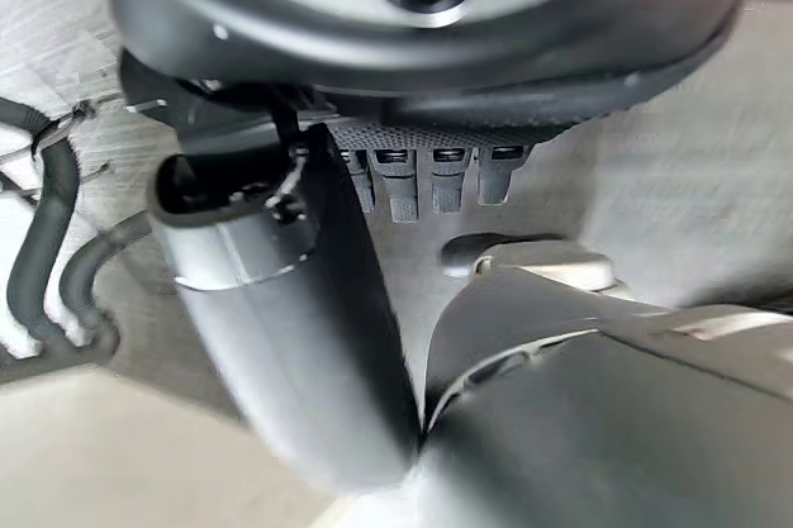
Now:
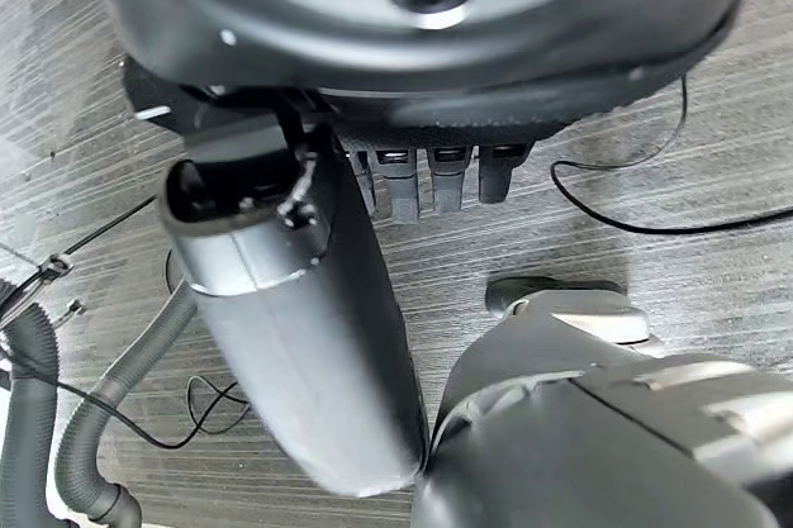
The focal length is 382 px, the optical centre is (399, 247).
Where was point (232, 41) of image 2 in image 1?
on the gripper
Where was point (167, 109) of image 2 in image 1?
on the gripper
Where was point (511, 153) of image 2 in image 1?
on the gripper
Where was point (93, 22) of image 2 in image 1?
out of view
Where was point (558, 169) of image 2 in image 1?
hidden
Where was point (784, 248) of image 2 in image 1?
[712, 231]
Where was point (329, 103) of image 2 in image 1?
on the gripper
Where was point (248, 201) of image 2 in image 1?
on the gripper
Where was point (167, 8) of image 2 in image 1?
on the gripper
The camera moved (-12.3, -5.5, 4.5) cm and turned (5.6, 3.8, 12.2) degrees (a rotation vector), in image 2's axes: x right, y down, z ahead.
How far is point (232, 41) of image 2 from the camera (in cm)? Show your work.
Same point in image 1: it moves with the camera, so can't triangulate
Depth ≈ 4.7 cm
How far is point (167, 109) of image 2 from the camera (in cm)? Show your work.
Same point in image 1: it moves with the camera, so can't triangulate
Depth ≈ 6.0 cm
